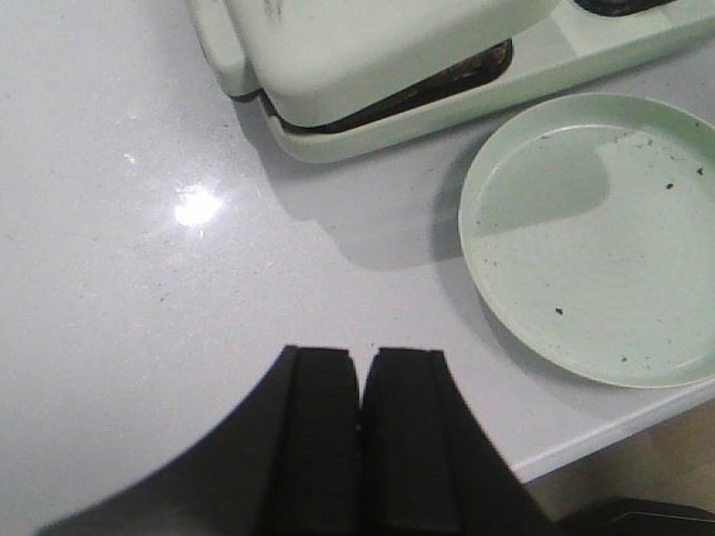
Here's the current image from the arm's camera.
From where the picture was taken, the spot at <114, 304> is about 36.6 cm away.
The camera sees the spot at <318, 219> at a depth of 38.3 cm.
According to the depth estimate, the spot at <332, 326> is 35.8 cm from the camera.
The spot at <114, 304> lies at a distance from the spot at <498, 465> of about 32.6 cm.
